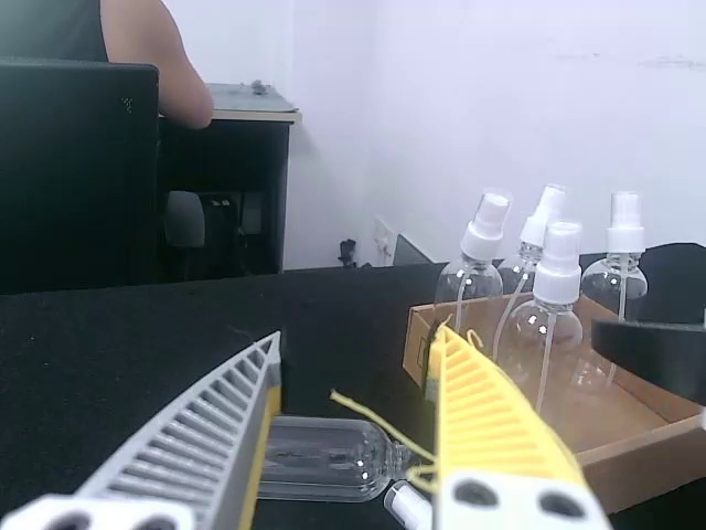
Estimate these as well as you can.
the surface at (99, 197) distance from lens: 68.9 centimetres.
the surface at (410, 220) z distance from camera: 137.3 centimetres.
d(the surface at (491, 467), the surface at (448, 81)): 117.3 centimetres.
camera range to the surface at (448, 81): 114.8 centimetres.
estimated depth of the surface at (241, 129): 156.2 centimetres.
